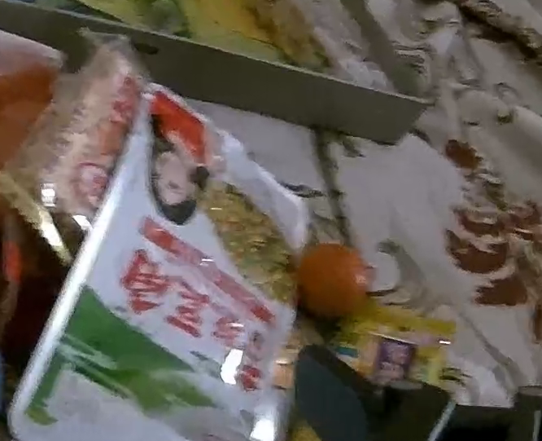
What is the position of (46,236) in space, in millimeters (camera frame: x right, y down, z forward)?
(-63, 5, 163)

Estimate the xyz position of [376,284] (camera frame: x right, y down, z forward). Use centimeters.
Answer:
(5.0, 3.0, 28.3)

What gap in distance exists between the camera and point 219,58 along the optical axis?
286 millimetres

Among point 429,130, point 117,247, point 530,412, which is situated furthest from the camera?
point 429,130

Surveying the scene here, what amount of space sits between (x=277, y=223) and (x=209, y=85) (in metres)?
0.087

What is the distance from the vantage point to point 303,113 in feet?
1.088

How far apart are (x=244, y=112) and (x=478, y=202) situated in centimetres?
17.1

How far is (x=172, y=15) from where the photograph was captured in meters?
0.357

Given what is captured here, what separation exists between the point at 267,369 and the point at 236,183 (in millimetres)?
76

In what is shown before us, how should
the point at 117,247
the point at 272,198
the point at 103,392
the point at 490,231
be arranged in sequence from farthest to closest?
the point at 490,231, the point at 272,198, the point at 117,247, the point at 103,392

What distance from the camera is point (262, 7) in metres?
0.397

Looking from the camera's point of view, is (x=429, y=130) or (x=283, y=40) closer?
(x=283, y=40)

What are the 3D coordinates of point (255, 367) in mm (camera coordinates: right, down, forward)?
(-4, 52, 211)

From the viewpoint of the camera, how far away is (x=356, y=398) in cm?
11.0

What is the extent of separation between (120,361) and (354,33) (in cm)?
32.6

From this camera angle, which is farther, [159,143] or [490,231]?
[490,231]

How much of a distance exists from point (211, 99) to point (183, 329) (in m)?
0.155

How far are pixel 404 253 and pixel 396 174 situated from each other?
6.0 cm

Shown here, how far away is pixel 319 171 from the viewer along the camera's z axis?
1.072 feet

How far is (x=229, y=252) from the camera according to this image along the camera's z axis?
0.730 feet

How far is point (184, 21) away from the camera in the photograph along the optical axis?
35.9cm

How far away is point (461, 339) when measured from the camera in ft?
0.922

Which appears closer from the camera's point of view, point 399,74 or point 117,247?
point 117,247
